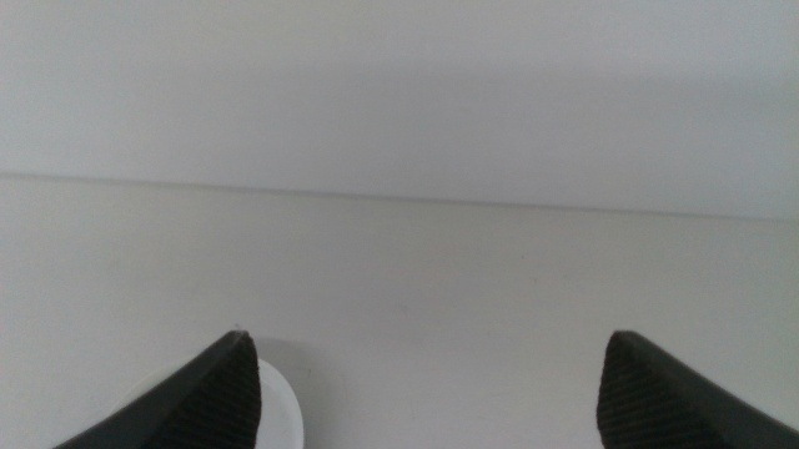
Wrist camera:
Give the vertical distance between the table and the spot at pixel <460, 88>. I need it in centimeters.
about 15.2 cm

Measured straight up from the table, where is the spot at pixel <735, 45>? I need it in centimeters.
about 19.2 cm

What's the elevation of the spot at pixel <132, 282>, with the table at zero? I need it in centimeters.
about 0.0 cm

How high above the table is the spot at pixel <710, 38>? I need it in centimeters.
about 19.7 cm

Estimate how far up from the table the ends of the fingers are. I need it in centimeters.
about 35.6 cm

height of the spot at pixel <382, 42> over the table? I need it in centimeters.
about 20.0 cm

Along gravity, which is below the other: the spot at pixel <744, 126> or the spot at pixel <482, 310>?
the spot at pixel <482, 310>

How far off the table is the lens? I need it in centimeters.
about 46.8 cm

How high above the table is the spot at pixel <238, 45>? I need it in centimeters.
about 20.0 cm

